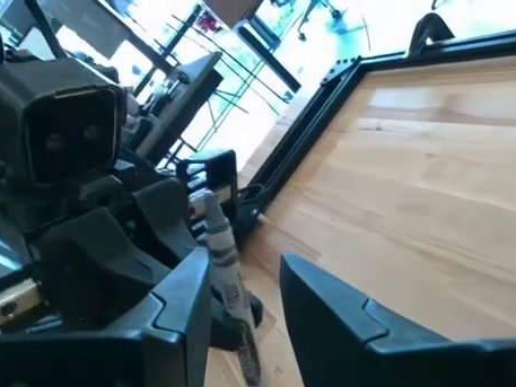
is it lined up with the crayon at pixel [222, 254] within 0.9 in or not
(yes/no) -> Yes
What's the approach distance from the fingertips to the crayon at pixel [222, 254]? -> Around 1.0 cm to go.
